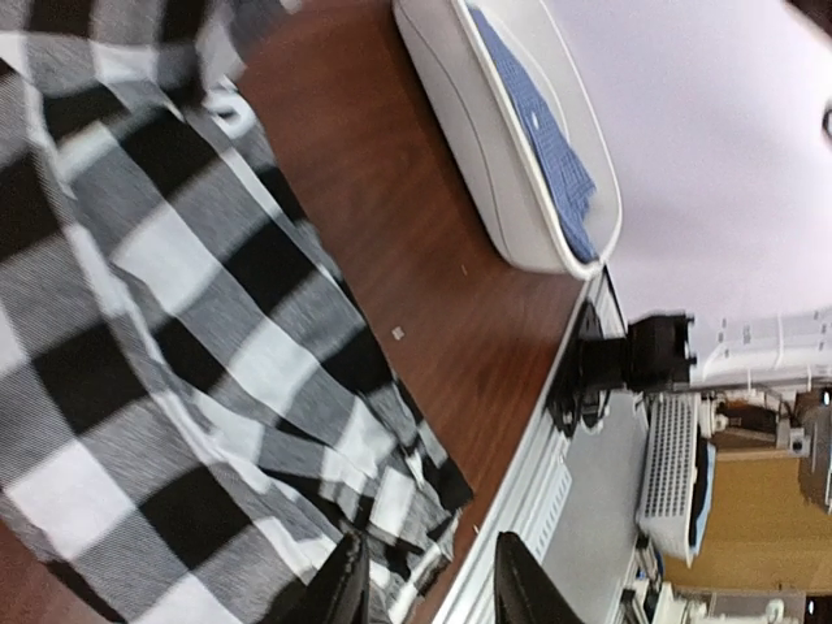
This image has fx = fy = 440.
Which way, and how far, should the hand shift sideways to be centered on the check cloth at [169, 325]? 11.4 cm to the left, approximately.
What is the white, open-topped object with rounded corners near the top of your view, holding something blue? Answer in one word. Bin
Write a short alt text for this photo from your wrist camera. A black, white and grey checked cloth lies on a dark brown wooden surface near a white bin with blue fabric inside.
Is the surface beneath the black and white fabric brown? Yes, it's dark brown.
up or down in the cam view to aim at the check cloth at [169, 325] Direction: up.
